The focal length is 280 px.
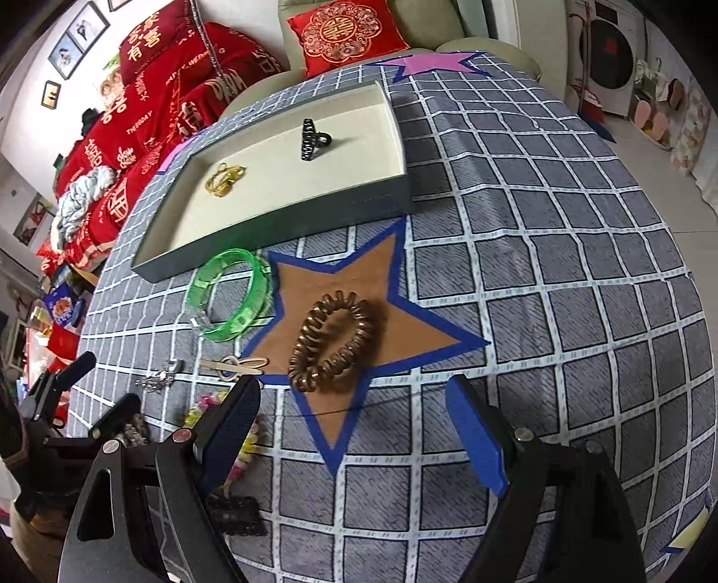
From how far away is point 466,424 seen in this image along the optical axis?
3.40 inches

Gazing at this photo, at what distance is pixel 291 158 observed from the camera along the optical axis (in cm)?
25.8

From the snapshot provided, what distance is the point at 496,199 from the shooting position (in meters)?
0.16

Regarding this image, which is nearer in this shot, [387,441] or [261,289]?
[387,441]

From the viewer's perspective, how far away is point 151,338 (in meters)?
0.22

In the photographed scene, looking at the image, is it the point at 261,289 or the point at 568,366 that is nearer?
the point at 568,366

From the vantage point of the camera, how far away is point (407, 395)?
0.13 metres

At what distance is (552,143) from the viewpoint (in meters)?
0.17

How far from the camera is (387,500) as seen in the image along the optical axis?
112mm

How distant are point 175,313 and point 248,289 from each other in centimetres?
9.0

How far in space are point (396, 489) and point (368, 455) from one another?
0.02 meters

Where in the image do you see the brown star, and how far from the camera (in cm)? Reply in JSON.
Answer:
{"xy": [404, 332], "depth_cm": 14.8}

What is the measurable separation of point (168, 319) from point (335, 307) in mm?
175

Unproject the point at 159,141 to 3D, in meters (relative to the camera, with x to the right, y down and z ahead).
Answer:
(-1.198, -1.027, 1.170)

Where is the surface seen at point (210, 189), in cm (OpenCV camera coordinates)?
(-16.7, -13.9, 27.5)

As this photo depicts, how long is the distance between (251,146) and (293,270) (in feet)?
0.81

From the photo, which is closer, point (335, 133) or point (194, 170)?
point (335, 133)

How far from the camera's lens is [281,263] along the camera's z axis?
198 mm
